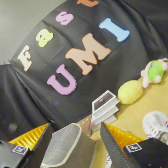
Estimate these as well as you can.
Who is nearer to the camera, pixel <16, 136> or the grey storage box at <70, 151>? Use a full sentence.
In this photo, of pixel <16, 136> and the grey storage box at <70, 151>, the one closer to the camera is the grey storage box at <70, 151>.
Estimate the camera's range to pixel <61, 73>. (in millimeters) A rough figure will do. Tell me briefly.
The range from the camera to pixel <61, 73> is 1108 mm.
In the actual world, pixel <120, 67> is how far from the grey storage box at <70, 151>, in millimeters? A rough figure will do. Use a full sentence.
The actual distance between pixel <120, 67> and the grey storage box at <70, 151> is close to 905 mm.
